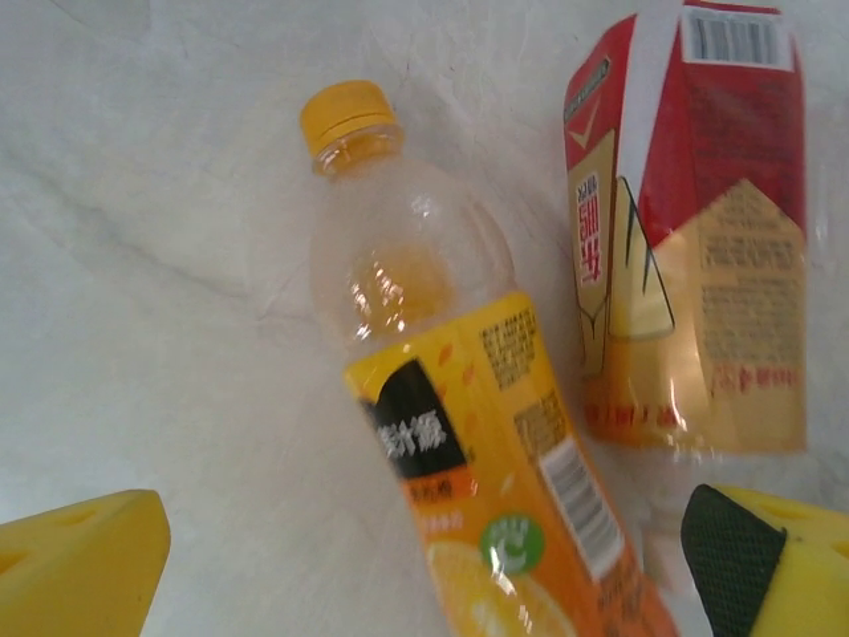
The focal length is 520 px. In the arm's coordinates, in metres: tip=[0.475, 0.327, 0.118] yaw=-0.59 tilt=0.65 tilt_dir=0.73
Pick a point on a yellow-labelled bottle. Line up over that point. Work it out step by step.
Yellow-labelled bottle: at (449, 374)
Spot straight below the gripper: (387, 476)
Error right in the image ≈ 0.013 m
Error up in the image ≈ 0.028 m
Image right, in the arm's axes = (cos(yaw), sin(yaw)) = (cos(-0.59), sin(-0.59)) = (0.831, -0.556)
Image up, in the arm's axes = (-sin(yaw), cos(yaw)) = (0.556, 0.831)
Move = error right * image right + error up * image up = 0.013 * (0.831, -0.556) + 0.028 * (0.556, 0.831) = (0.026, 0.016) m
Target = tip + move = (0.475, 0.327) + (0.026, 0.016) = (0.501, 0.343) m
Length of the move = sqrt(0.026^2 + 0.016^2) = 0.031 m
Lined up before moving (within 0.02 m)? 0.031 >= 0.02, so no
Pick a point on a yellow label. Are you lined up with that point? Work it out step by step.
Yellow label: at (528, 550)
Spot straight below the gripper: (387, 476)
Error right in the image ≈ 0.033 m
Error up in the image ≈ -0.017 m
Image right, in the arm's axes = (cos(yaw), sin(yaw)) = (cos(-0.59), sin(-0.59)) = (0.831, -0.556)
Image up, in the arm's axes = (-sin(yaw), cos(yaw)) = (0.556, 0.831)
Move = error right * image right + error up * image up = 0.033 * (0.831, -0.556) + (-0.017) * (0.556, 0.831) = (0.018, -0.032) m
Target = tip + move = (0.475, 0.327) + (0.018, -0.032) = (0.493, 0.295) m
Length of the move = sqrt(0.018^2 + (-0.032)^2) = 0.037 m
Lined up (within 0.02 m)? 0.037 >= 0.02, so no
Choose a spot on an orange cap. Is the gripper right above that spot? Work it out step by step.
Orange cap: at (349, 106)
Spot straight below the gripper: (387, 476)
Error right in the image ≈ -0.014 m
Error up in the image ≈ 0.110 m
Image right, in the arm's axes = (cos(yaw), sin(yaw)) = (cos(-0.59), sin(-0.59)) = (0.831, -0.556)
Image up, in the arm's axes = (-sin(yaw), cos(yaw)) = (0.556, 0.831)
Move = error right * image right + error up * image up = -0.014 * (0.831, -0.556) + 0.110 * (0.556, 0.831) = (0.050, 0.099) m
Target = tip + move = (0.475, 0.327) + (0.050, 0.099) = (0.525, 0.426) m
Length of the move = sqrt(0.050^2 + 0.099^2) = 0.111 m
Lined up (within 0.02 m)? 0.111 >= 0.02, so no
